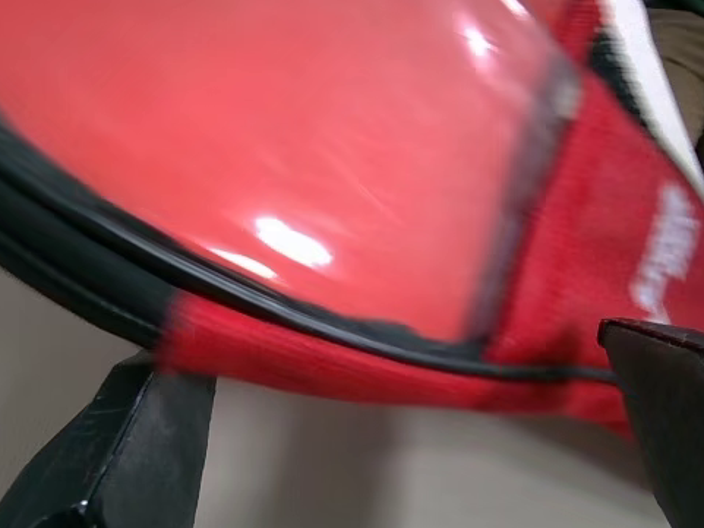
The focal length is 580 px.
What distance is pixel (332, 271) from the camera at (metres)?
It's about 0.096 metres away.
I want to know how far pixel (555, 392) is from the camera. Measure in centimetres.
That's 10.3 centimetres.
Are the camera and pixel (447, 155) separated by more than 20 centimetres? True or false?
false
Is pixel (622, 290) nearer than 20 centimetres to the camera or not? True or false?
true
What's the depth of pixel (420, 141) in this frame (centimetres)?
It's about 11.9 centimetres away.
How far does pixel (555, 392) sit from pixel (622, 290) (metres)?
Roughly 0.041 metres.
